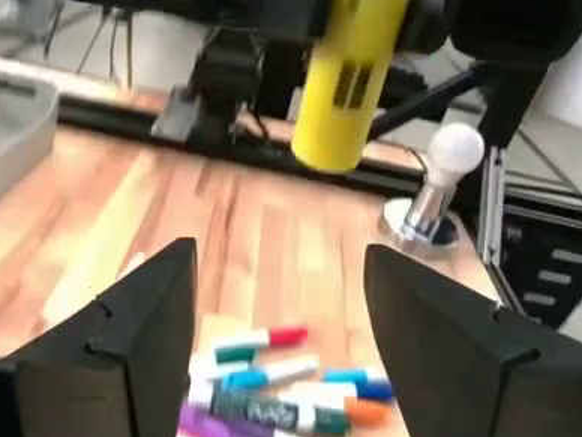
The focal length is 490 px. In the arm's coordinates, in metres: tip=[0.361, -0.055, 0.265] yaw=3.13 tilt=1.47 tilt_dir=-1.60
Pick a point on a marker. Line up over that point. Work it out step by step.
Marker: pixel (356, 41)
Going straight down, the gripper lands: below the image
Error right in the image ≈ 0.002 m
Error up in the image ≈ 0.011 m
Image right, in the arm's axes = (cos(yaw), sin(yaw)) = (cos(3.13), sin(3.13)) = (-1.000, 0.012)
Image up, in the arm's axes = (-sin(yaw), cos(yaw)) = (-0.012, -1.000)
Move = error right × image right + error up × image up = 0.002 × (-1.000, 0.012) + 0.011 × (-0.012, -1.000) = (-0.002, -0.011) m
New position = tip + move = (0.361, -0.055) + (-0.002, -0.011) = (0.359, -0.066) m
Distance to move = √((-0.002)² + (-0.011)²) = 0.011 m
Lined up already (within 0.02 m)? 0.011 < 0.02, so yes
